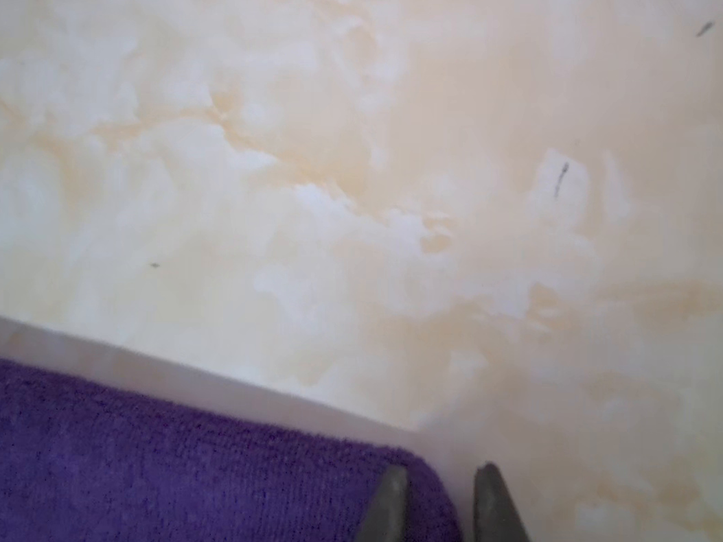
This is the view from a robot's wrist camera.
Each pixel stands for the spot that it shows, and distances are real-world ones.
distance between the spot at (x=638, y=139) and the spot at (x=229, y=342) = 105 mm
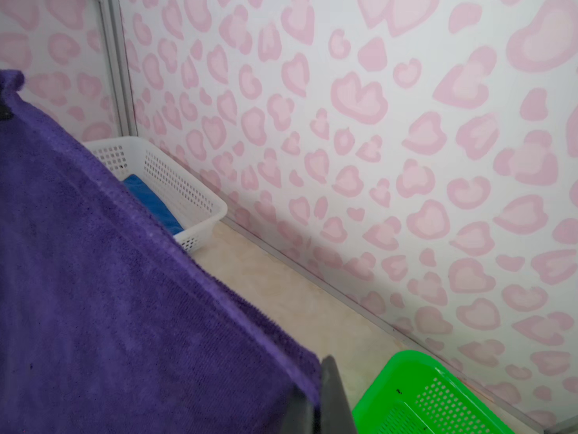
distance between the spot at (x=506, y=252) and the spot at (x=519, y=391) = 297 mm
